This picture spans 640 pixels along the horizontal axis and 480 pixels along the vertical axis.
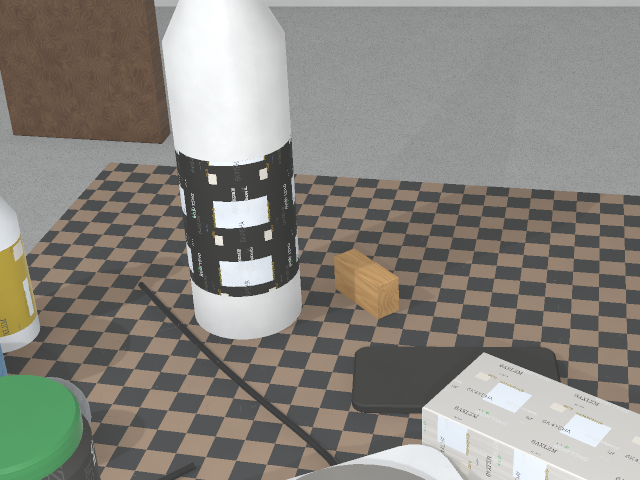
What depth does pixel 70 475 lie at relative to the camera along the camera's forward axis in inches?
21.81

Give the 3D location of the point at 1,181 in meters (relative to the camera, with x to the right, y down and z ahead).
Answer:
(-0.866, -0.159, 2.937)

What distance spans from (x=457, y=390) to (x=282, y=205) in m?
0.224

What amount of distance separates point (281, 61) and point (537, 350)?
0.286 meters

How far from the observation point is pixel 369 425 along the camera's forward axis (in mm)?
754

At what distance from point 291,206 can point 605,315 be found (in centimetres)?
26.5

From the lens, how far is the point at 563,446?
60.9cm

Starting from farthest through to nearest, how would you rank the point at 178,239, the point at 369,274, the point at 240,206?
1. the point at 178,239
2. the point at 369,274
3. the point at 240,206

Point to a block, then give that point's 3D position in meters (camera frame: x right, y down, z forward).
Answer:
(366,283), at (0.037, 0.035, 0.863)

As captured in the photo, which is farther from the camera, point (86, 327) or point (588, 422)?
point (86, 327)

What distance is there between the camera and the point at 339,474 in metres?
0.586

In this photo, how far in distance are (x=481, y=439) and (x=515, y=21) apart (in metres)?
3.441

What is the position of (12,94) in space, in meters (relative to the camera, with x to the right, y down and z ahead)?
(-0.891, -0.422, 3.129)

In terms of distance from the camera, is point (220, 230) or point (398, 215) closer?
point (220, 230)

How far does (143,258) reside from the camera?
967 millimetres

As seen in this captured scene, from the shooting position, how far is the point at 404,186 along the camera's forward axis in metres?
1.066

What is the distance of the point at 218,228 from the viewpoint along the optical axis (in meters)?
0.803

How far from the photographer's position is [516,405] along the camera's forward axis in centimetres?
64.2
